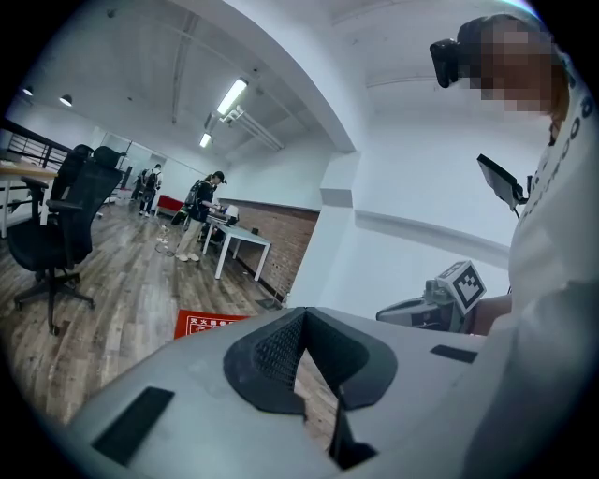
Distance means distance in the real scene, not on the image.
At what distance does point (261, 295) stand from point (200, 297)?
2.872 feet

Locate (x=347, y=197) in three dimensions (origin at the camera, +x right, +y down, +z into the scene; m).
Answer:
(0.480, -0.430, 1.440)

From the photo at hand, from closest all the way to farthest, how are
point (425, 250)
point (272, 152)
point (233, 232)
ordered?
point (425, 250)
point (233, 232)
point (272, 152)

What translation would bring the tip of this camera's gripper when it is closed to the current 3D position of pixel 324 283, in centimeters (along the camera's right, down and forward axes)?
(22.3, 43.2, 134.4)

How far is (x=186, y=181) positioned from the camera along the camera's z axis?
14.393 feet

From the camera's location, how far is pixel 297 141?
2.622 meters

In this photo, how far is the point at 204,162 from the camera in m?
4.655

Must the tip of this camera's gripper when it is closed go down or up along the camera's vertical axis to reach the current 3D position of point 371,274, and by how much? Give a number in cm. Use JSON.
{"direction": "down", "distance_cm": 32.2}

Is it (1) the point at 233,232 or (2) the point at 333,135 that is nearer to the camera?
(2) the point at 333,135

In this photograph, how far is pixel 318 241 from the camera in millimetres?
1639

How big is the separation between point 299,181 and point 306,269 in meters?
1.451

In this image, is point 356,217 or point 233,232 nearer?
point 356,217

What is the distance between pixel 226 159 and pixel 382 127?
601.5cm

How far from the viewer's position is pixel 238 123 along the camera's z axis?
227.7cm

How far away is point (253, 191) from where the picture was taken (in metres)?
3.209

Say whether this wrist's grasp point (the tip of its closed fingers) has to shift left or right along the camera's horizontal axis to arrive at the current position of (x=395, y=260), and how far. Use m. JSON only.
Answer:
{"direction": "right", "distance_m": 0.904}

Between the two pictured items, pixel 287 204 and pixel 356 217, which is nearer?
pixel 356 217

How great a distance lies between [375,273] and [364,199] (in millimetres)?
792

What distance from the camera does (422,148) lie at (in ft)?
3.686

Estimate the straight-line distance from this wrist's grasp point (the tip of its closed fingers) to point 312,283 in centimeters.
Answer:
150.9

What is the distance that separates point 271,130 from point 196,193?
2.218 metres

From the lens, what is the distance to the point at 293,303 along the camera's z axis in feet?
5.325

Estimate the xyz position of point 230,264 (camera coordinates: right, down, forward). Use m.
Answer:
(-1.486, 0.541, 2.729)

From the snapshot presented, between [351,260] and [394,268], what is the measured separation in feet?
1.510

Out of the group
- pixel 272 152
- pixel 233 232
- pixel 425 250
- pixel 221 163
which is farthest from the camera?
pixel 221 163

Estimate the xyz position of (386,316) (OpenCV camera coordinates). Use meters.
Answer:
(0.146, 0.137, 0.208)

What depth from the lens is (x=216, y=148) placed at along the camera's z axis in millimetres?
4308
